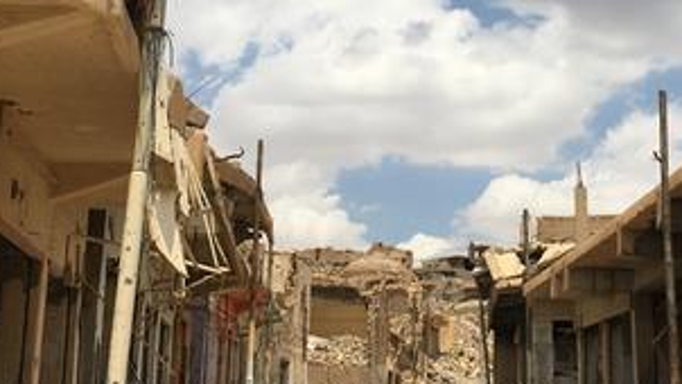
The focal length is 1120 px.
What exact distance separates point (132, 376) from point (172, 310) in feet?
19.9

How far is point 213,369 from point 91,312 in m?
15.9

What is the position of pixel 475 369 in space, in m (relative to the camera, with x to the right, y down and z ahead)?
(6.13, 8.07, 50.74)

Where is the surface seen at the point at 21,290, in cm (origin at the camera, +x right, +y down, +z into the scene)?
(-329, 102, 1204)

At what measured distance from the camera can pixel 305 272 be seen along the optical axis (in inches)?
1827

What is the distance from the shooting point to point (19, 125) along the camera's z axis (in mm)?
10364

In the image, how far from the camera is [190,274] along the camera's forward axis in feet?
65.9

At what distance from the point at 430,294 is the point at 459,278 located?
5640 mm

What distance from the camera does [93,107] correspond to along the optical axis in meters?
9.79

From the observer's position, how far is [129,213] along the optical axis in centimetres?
730

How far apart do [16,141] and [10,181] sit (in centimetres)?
44

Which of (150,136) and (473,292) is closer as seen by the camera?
(150,136)

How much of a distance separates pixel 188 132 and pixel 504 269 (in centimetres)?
1909

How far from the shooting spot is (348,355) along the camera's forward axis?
160 ft

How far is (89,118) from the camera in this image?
33.3ft

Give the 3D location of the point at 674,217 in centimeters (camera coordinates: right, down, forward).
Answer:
(524, 41, 1729)

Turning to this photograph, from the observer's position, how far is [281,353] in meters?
41.7

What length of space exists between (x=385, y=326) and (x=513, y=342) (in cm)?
776

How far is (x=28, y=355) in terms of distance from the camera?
39.8 ft
